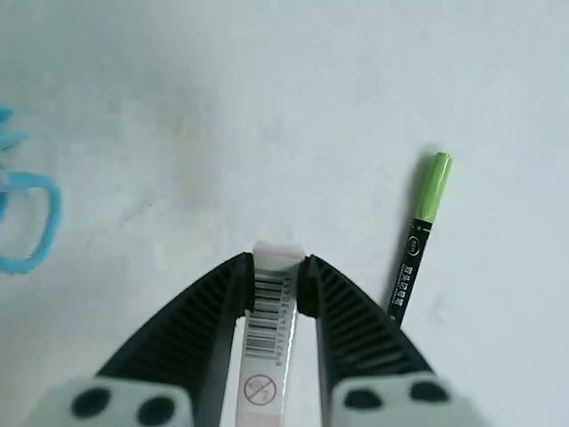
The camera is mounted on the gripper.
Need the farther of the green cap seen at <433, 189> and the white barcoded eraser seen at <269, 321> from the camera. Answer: the green cap
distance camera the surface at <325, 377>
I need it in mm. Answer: roughly 88 millimetres
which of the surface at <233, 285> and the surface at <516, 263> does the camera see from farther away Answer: the surface at <516, 263>
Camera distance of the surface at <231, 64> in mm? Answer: roughly 230 millimetres
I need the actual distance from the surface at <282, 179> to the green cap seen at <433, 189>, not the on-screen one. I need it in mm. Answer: roughly 90 millimetres
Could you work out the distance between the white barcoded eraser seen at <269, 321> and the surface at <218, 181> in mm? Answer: roughly 114 millimetres
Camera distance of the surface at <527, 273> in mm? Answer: roughly 262 millimetres
